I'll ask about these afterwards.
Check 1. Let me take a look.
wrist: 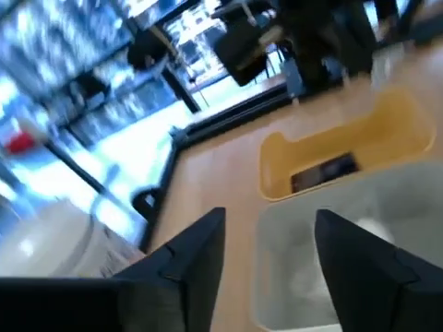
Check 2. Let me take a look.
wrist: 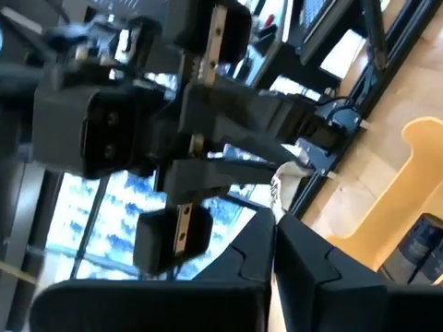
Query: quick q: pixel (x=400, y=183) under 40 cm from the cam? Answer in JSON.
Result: {"value": true}
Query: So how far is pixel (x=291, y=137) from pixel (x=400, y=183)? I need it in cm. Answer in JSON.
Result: {"value_cm": 21.7}
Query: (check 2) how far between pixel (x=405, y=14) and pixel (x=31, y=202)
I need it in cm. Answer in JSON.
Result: {"value_cm": 375.7}
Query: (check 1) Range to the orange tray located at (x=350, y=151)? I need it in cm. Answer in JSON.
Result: {"value_cm": 43.6}
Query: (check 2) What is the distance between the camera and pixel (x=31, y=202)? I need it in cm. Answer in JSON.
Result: {"value_cm": 334.1}
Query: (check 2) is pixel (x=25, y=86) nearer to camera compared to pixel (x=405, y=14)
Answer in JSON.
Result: {"value": true}
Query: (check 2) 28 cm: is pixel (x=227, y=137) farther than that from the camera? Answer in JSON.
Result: {"value": false}
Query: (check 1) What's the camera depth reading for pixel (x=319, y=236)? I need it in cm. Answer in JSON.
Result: {"value_cm": 9.9}
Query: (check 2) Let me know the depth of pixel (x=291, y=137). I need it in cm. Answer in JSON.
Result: {"value_cm": 50.7}
